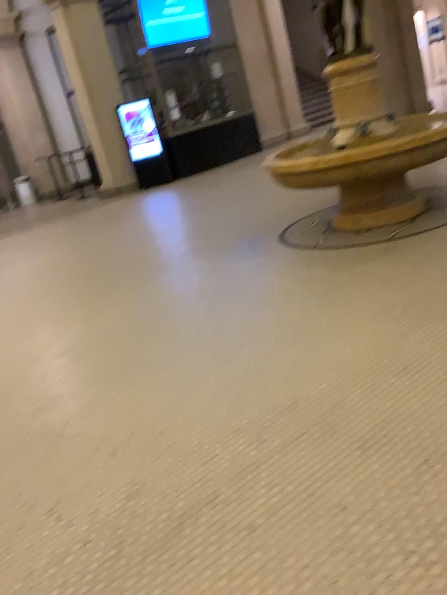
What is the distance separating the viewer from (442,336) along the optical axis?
336 cm

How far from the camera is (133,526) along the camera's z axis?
2473mm

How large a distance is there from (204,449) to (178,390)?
72 centimetres

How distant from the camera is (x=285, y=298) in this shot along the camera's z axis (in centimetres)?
459

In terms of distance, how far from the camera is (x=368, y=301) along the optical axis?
414 centimetres

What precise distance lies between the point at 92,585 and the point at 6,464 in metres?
1.23

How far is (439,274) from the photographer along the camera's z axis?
430 cm

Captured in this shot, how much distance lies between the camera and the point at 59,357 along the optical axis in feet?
15.1

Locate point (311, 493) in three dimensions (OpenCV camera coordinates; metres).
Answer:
(0.33, 0.74, 2.39)

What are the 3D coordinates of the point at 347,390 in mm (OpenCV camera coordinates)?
(605, 452, 3082)

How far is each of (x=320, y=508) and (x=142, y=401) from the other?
149cm

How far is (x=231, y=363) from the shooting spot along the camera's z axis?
12.2ft

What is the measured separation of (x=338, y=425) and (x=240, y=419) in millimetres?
503

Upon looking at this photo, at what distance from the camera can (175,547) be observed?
229cm

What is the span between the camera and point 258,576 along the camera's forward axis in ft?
6.74

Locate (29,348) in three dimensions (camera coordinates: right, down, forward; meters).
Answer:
(-1.51, 0.40, 4.94)
